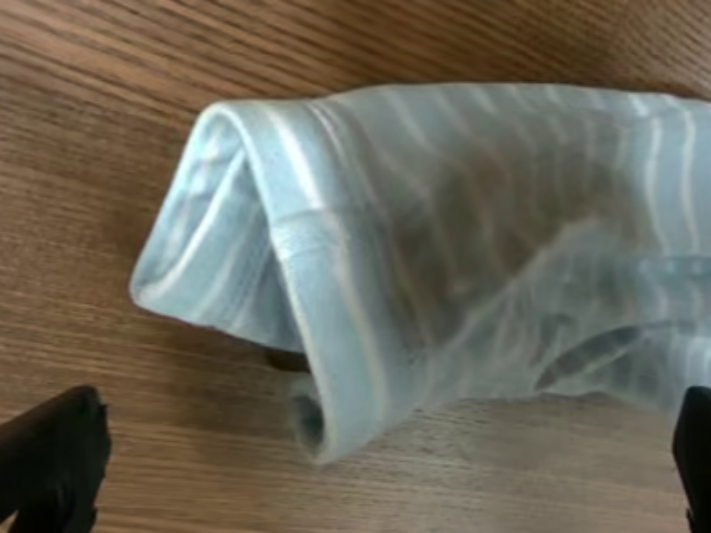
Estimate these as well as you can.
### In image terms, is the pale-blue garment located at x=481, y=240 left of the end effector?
No

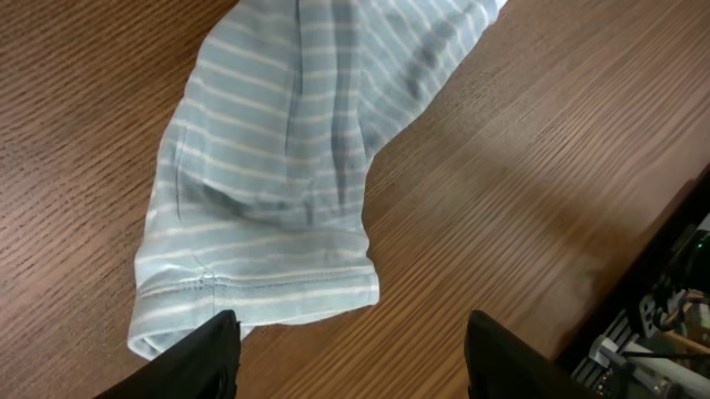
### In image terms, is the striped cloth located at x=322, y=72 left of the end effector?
Yes

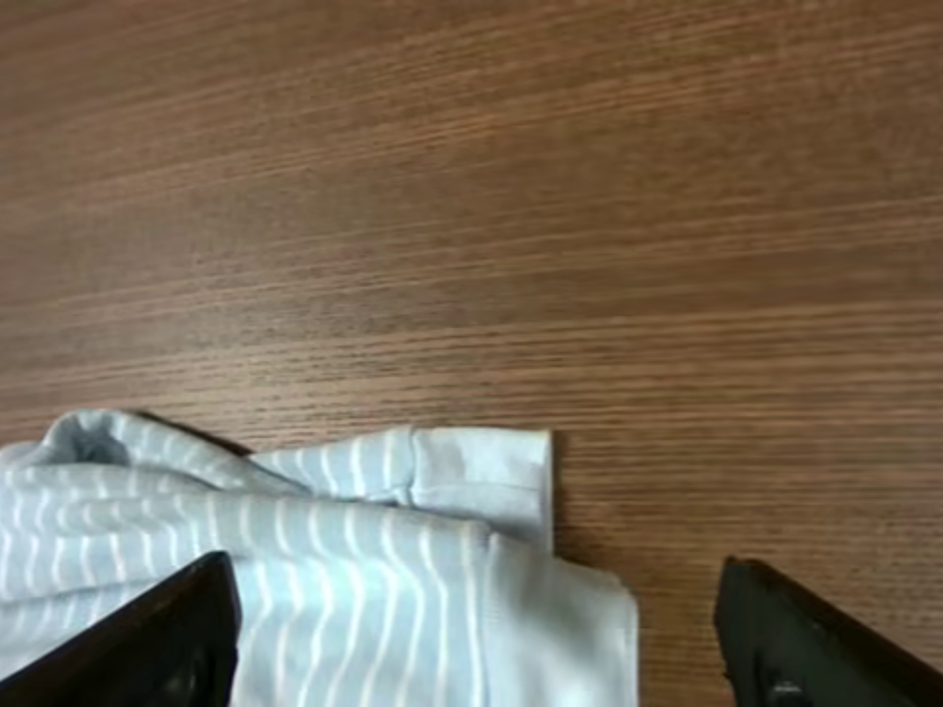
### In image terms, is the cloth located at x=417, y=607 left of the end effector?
Yes

